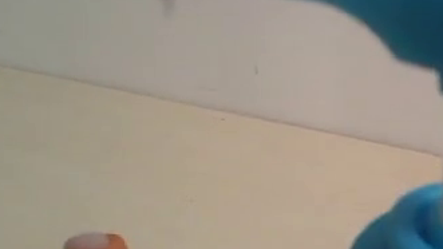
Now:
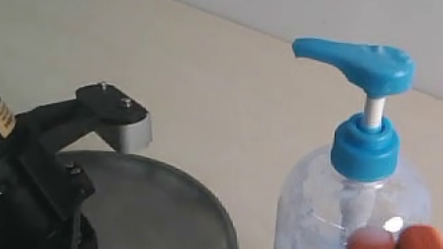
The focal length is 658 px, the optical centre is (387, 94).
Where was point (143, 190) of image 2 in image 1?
out of view
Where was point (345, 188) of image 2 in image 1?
out of view
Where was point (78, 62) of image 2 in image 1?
out of view
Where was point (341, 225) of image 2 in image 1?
out of view
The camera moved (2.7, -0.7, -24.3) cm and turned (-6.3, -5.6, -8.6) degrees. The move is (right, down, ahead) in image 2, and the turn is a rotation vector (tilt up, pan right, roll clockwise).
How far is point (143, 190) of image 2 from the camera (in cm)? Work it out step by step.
In image 1: out of view, so can't triangulate
Depth ≈ 57.2 cm
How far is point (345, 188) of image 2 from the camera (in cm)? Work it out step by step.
In image 1: out of view, so can't triangulate
Depth ≈ 34.6 cm
